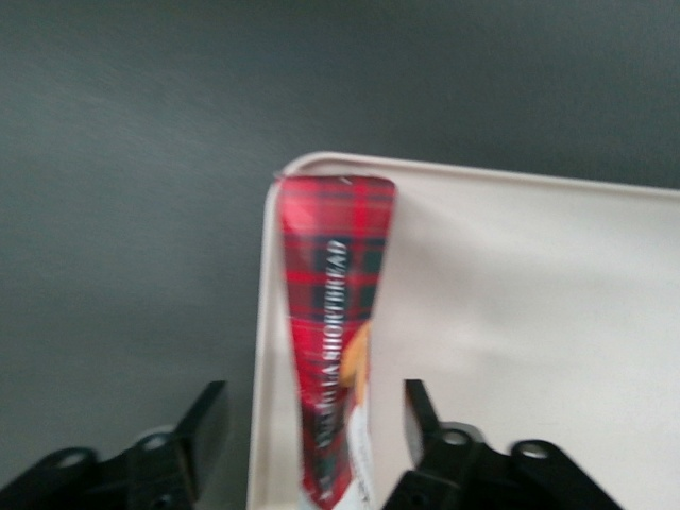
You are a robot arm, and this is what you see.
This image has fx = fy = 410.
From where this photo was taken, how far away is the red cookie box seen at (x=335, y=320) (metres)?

0.139 metres, roughly.

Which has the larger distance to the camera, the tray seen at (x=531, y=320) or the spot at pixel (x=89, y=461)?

The tray seen at (x=531, y=320) is farther.

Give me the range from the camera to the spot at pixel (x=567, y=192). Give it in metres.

The depth is 0.254 metres.

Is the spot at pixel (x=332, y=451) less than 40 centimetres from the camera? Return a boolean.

True

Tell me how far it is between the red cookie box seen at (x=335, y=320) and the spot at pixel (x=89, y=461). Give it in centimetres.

I'd say 7.7 centimetres.

